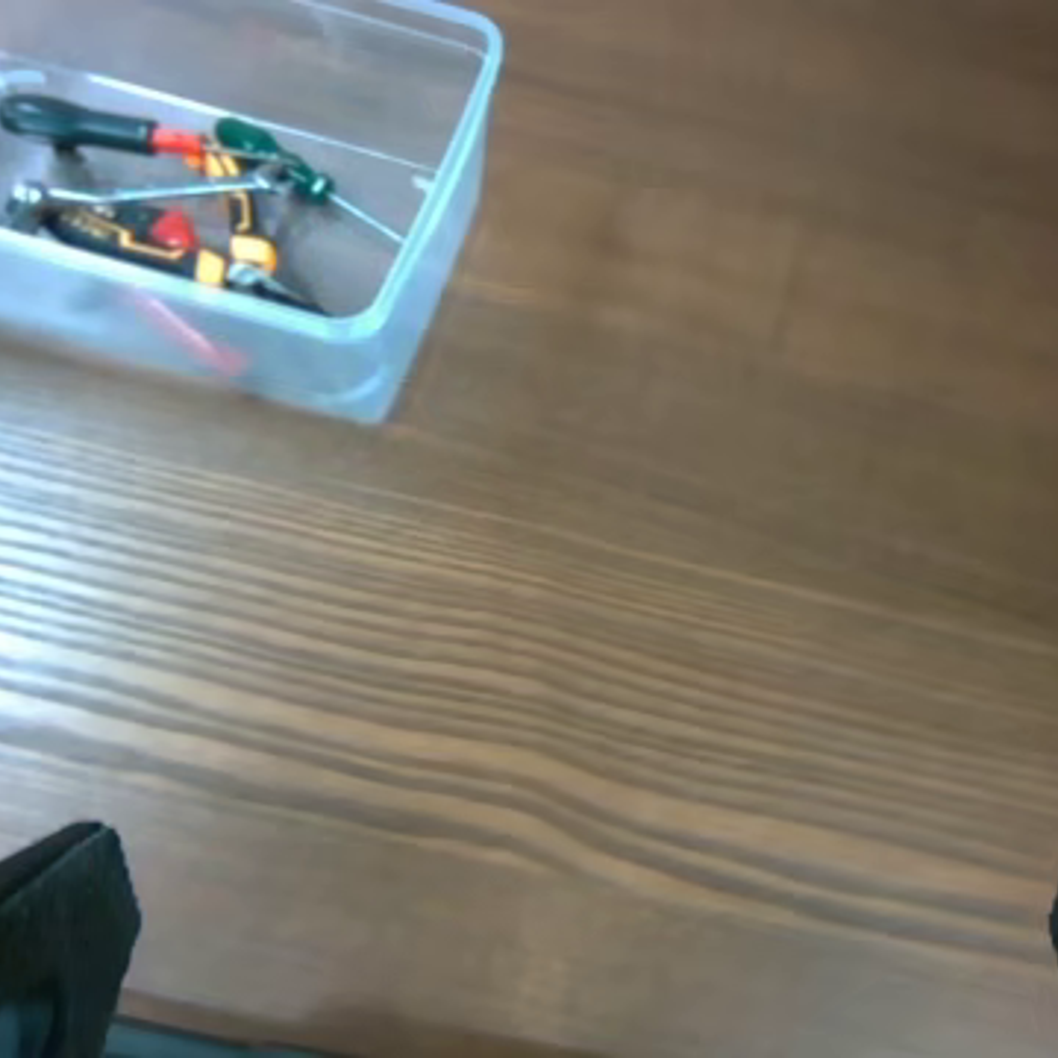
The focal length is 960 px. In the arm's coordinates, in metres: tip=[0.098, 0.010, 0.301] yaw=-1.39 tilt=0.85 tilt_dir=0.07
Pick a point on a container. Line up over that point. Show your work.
Container: at (386, 295)
Where the gripper would land: (495, 925)
Offset right in the picture: about -0.059 m
Offset up in the picture: about 0.228 m
Picture right, in the arm's axes = (cos(yaw), sin(yaw)) = (cos(-1.39), sin(-1.39)) = (0.180, -0.984)
Picture up, in the arm's axes = (-sin(yaw), cos(yaw)) = (0.984, 0.180)
Move = offset right * picture right + offset up * picture up = -0.059 * (0.180, -0.984) + 0.228 * (0.984, 0.180) = (0.214, 0.099) m
Target = tip + move = (0.098, 0.010) + (0.214, 0.099) = (0.312, 0.109) m
Length of the move = sqrt(0.214^2 + 0.099^2) = 0.236 m
Lined up before the move (within 0.02 m)? 0.236 >= 0.02, so no
